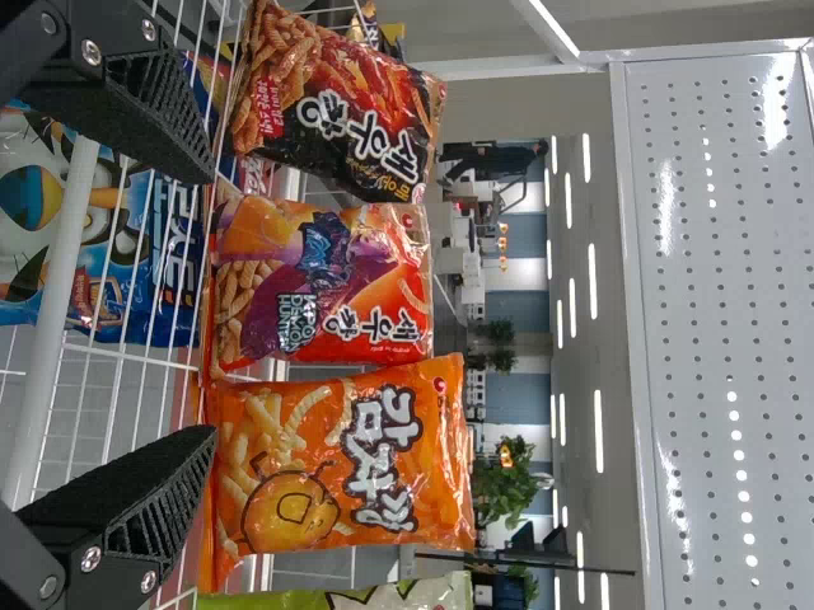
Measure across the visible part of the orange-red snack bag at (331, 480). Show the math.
True span ≈ 13.0 cm
Edge pixels: (320, 381), (339, 545)
Span in the image = √((339 - 320)² + (545 - 381)²) = 165 px
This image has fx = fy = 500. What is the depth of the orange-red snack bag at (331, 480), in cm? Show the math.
Depth = focal length × true span / span in the image = 500 × 13.0 / 165 = 39.4 cm
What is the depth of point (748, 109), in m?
0.48
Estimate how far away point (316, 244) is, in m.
0.41
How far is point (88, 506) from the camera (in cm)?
9.3
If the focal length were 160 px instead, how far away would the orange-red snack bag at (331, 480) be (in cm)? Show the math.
Depth = focal length × true span / span in the image = 160 × 13.0 / 165 = 12.6 cm
